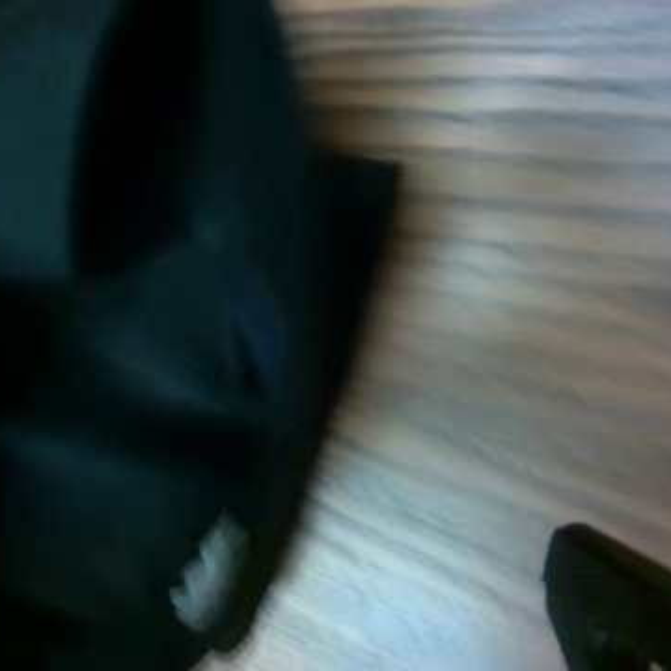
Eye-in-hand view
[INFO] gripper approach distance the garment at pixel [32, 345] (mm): 83
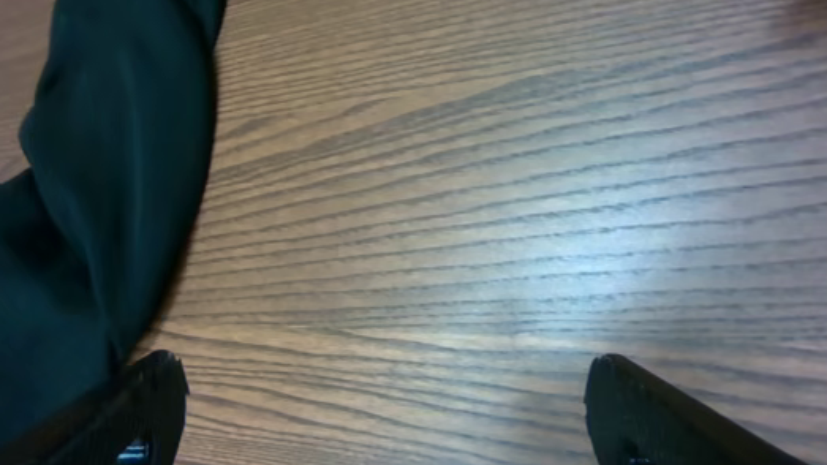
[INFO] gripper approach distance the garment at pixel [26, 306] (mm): 171
